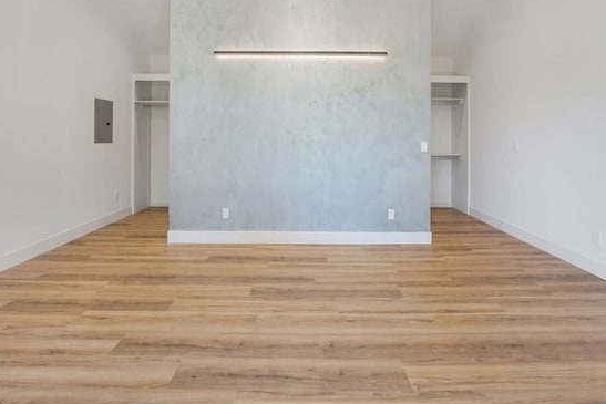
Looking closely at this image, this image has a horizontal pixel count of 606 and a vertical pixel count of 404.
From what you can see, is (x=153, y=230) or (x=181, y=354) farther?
(x=153, y=230)

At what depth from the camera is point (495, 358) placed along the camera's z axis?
7.85 ft

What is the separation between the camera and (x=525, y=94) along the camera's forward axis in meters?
5.37

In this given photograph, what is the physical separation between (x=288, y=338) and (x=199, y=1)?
14.0ft

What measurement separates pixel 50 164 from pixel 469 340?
4484mm

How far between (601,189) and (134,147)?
6.71 metres

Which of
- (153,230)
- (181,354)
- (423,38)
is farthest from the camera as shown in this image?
(153,230)

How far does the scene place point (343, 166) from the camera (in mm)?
5424

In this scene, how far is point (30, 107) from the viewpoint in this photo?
4.50 meters

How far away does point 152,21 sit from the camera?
7.02 meters

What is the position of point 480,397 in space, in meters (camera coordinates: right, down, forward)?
(0.78, 0.86, 2.01)

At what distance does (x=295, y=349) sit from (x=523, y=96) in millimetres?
4477

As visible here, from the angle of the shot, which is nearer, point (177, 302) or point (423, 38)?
point (177, 302)

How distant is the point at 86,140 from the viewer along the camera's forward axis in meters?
5.88

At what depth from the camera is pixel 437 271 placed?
165 inches

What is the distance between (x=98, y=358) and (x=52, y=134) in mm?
3381

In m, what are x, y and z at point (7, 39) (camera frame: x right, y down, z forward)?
(-2.62, -1.44, 4.09)

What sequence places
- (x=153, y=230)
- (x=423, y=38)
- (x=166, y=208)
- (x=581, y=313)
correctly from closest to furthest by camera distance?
(x=581, y=313) → (x=423, y=38) → (x=153, y=230) → (x=166, y=208)

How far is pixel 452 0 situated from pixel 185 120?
407cm

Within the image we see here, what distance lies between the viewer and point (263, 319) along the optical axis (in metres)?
3.00

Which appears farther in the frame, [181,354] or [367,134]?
[367,134]

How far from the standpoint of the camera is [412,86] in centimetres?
535

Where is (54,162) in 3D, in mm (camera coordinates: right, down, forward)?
(-2694, -434, 5033)
